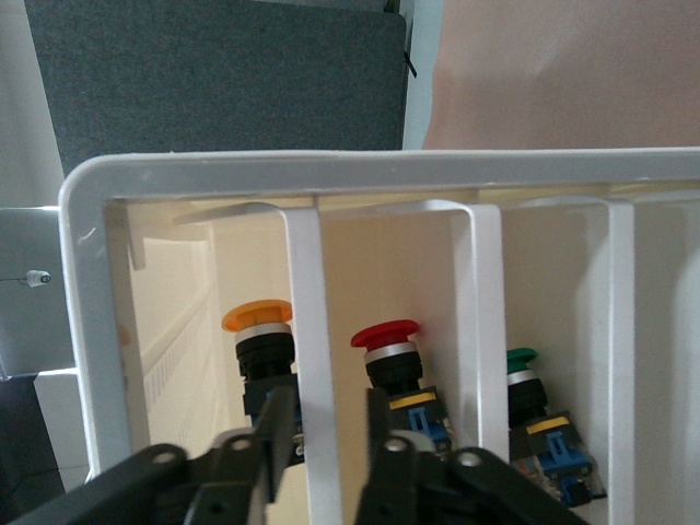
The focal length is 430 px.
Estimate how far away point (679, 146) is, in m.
0.24
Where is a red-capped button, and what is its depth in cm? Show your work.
Pixel: (385, 334)
Opposite edges: (352, 343), (419, 325)
Size in pixels = √((419 - 352)² + (343 - 325)²) = 69 px
Real size ≈ 3.7 cm
Depth = focal length × real size / size in pixels = 430 × 3.7 / 69 = 23.1 cm
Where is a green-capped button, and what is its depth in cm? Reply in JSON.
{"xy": [522, 356], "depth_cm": 23.2}
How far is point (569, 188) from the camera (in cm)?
17.9
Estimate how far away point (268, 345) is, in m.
0.21
